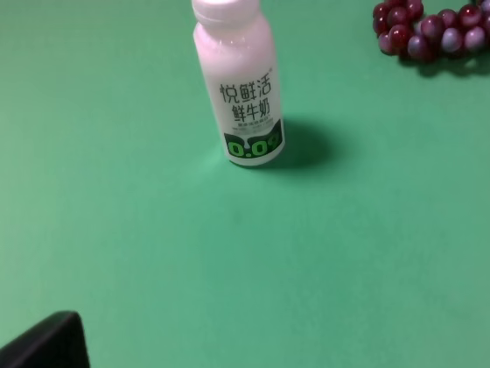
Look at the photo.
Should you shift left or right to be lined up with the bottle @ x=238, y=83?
Left
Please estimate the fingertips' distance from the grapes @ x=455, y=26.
36.4 cm
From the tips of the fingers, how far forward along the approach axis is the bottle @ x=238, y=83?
23.6 cm
